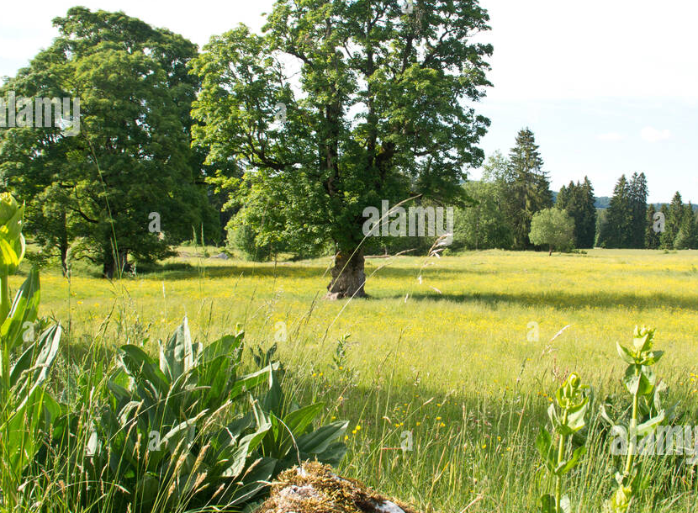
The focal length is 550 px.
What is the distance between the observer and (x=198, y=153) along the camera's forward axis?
35.2 metres

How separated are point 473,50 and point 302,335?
59.1ft

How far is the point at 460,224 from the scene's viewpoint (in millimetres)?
63300

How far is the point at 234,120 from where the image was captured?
20075 millimetres

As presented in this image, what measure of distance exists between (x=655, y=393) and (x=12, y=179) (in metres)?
29.3

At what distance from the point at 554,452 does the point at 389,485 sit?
1.39 meters

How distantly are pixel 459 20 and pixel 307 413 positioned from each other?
835 inches

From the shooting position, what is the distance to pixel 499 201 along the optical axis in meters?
74.9

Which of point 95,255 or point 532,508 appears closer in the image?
point 532,508

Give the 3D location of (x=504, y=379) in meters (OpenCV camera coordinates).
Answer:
(2.42, 1.91, 8.32)

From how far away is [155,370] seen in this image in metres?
2.44

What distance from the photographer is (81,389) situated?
275 centimetres

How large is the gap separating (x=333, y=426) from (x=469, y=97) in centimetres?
1964

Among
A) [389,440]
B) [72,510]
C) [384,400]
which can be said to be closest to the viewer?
[72,510]

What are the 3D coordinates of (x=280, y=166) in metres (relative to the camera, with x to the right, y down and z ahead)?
(-2.48, -3.35, 21.09)

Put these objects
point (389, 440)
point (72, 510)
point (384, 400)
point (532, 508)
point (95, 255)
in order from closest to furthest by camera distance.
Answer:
point (72, 510), point (532, 508), point (389, 440), point (384, 400), point (95, 255)

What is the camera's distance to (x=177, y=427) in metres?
2.09

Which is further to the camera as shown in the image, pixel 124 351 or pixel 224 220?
pixel 224 220

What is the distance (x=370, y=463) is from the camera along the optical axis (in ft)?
12.3

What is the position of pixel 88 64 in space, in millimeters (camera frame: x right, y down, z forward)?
(-12223, -9136, 27869)

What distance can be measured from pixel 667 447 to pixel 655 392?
44 cm

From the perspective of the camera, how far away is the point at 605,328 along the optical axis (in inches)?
630

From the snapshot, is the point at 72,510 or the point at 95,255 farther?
the point at 95,255
